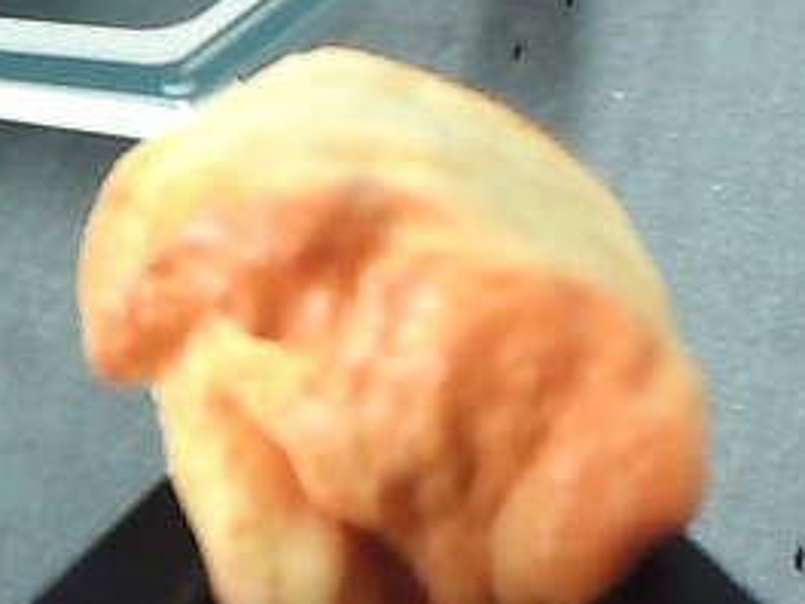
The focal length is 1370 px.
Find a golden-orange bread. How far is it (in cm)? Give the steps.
Location: (391, 312)
Opposite edges: (199, 538), (676, 337)
Span in the image = √((676 − 199)² + (538 − 337)²) = 518 px
True span ≈ 3.3 cm
Distance from the camera = focal length × true span ÷ span in the image = 1370 × 3.3 ÷ 518 = 8.7 cm
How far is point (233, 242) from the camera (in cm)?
8.4
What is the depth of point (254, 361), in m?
0.084
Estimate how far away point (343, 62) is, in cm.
10.0
